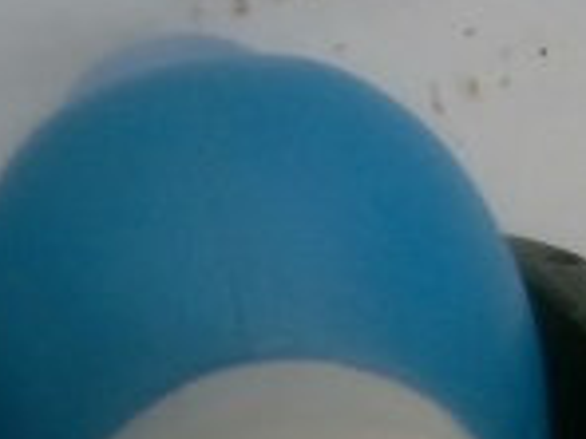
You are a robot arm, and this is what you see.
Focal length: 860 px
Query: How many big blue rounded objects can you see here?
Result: Just one
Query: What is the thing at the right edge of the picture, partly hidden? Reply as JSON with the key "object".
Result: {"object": "a dark object with a curved top edge, not clearly identifiable"}
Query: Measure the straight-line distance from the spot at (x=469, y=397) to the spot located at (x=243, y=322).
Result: 2.2 cm
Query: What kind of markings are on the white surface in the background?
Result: It has small, scattered brownish and dark specks.
